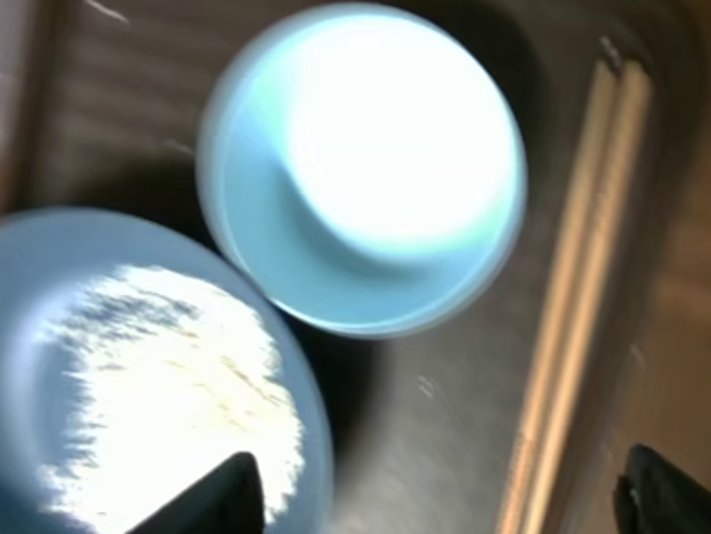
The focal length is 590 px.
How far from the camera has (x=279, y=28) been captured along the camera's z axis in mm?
276

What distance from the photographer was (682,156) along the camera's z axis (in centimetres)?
24.3

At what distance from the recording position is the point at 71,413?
30.8cm

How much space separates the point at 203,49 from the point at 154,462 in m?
0.20

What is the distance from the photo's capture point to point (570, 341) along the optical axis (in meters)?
0.25

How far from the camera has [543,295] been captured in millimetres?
257

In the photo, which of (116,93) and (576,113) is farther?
(116,93)

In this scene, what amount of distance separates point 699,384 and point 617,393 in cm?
3.7

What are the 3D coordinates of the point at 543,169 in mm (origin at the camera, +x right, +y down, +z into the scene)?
(84, -44, 255)

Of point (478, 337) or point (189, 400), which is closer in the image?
point (478, 337)

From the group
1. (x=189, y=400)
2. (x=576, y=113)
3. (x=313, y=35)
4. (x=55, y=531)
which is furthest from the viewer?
(x=55, y=531)

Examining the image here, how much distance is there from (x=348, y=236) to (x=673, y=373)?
0.530 feet

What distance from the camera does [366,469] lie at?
28.1 centimetres

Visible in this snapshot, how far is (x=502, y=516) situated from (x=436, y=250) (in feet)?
0.42

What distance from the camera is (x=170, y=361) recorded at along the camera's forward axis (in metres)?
0.29

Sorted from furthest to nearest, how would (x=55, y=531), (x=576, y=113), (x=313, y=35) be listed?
(x=55, y=531), (x=576, y=113), (x=313, y=35)

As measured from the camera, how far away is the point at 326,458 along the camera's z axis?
0.25 m

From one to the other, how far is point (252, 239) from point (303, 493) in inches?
4.81

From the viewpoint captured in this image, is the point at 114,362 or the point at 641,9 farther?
the point at 114,362

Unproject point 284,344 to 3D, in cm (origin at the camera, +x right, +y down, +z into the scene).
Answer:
(-2.7, 3.1, 23.5)

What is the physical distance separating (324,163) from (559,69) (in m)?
0.11

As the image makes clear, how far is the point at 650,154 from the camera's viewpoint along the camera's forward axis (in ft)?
0.80

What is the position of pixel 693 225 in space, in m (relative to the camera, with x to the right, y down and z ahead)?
(0.150, -0.019, 0.244)
